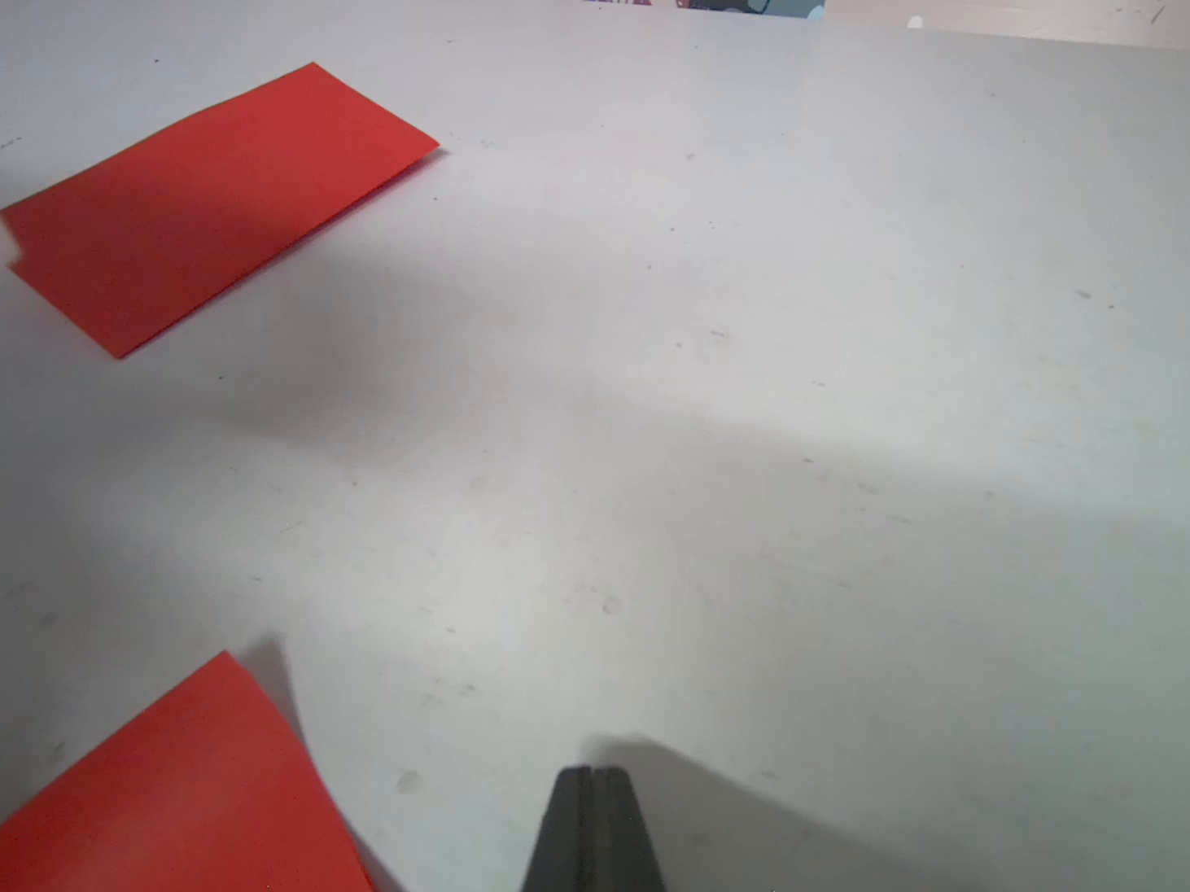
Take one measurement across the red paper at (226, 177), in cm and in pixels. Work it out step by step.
Physical size ≈ 14.1 cm
Opposite edges: (43, 296), (357, 93)
Size in the image = √((357 - 43)² + (296 - 93)²) = 374 px
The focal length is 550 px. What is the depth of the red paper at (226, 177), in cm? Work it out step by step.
Depth = focal length × physical size / size in the image = 550 × 14.1 / 374 = 20.7 cm
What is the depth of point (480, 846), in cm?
9.7
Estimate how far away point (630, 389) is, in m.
0.159
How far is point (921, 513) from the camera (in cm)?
13.2
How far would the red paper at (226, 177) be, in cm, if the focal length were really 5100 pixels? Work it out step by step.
Depth = focal length × physical size / size in the image = 5100 × 14.1 / 374 = 192.3 cm
